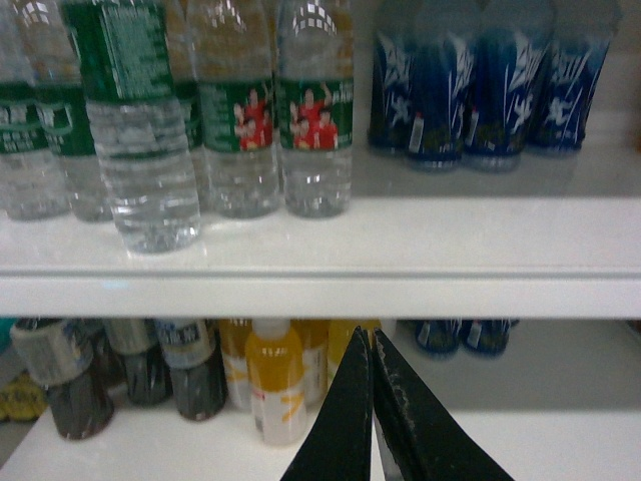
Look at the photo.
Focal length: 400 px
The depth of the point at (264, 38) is thirty centimetres.
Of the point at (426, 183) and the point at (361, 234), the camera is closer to the point at (361, 234).
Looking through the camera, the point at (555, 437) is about fifty centimetres away.
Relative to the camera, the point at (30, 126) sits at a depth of thirty-two centimetres.
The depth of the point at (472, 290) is twenty-eight centimetres.
